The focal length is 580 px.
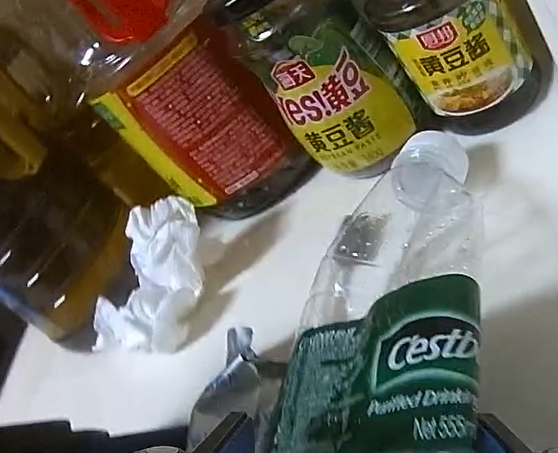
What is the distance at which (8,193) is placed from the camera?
33.3cm

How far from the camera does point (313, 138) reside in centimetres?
30.1

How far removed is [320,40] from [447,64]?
0.196ft

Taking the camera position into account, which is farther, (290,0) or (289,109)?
(289,109)

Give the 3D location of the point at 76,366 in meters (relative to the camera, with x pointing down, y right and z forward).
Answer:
(0.097, -0.148, 0.401)

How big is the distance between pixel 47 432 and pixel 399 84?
0.769 ft

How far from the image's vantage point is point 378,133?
0.952ft

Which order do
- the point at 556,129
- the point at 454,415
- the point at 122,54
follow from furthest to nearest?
the point at 122,54 > the point at 556,129 > the point at 454,415

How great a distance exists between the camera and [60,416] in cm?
37.2

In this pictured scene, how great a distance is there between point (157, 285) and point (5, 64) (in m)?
0.197

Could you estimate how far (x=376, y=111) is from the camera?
28.5 cm

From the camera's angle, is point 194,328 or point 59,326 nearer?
point 194,328

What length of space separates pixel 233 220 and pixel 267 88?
0.346 feet

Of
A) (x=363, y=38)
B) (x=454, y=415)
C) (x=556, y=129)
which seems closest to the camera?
(x=454, y=415)

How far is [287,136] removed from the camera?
0.345 metres

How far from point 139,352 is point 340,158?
0.561 ft

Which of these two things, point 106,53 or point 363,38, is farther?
point 106,53

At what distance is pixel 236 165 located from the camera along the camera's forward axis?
0.340 m

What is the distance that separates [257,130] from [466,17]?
137mm

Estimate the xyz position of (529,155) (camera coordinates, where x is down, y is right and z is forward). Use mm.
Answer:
(-34, 112, 250)

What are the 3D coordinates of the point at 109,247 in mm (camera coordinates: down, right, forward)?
(12, -109, 371)

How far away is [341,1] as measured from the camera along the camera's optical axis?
0.265 metres

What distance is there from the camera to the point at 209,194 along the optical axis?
0.356 metres
